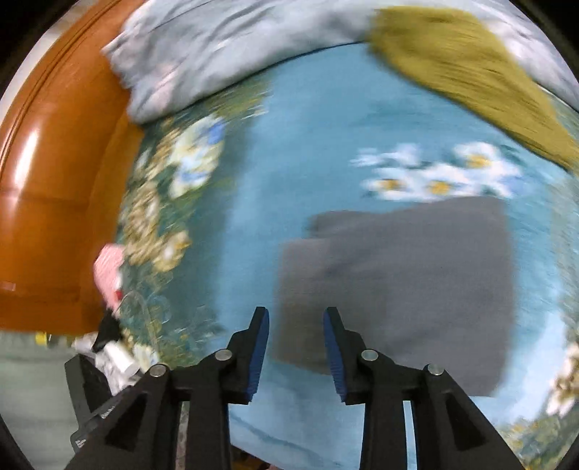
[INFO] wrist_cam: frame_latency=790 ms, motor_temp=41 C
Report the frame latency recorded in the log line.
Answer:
The frame latency is 790 ms.
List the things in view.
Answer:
A black gripper, a dark grey cloth, a blue floral bedspread, a mustard-yellow fabric, a pale grey fabric and a brown wooden surface.
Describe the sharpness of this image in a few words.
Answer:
Blurry, with noticeable motion blur.
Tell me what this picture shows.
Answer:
A black gripper hovers over a bed with a blue floral cover, where a dark grey folded cloth lies near other fabric and a brown wooden surface.
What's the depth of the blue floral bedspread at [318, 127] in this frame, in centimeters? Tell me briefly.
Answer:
The depth of the blue floral bedspread at [318, 127] is 30.1 cm.
